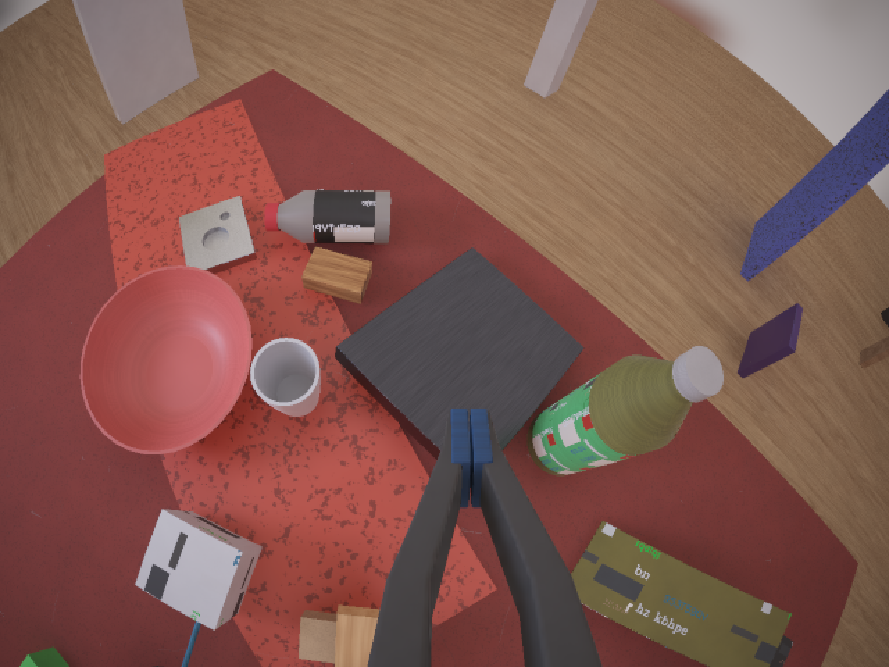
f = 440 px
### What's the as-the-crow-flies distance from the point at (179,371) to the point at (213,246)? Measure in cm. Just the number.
14.1

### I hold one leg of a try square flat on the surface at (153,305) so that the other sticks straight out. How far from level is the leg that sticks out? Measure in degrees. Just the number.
41

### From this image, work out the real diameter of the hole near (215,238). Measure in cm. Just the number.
3.1

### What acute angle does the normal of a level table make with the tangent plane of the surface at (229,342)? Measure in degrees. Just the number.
49

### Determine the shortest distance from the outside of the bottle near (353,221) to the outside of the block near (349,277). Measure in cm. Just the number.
0.7

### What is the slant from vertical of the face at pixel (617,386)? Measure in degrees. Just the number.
27

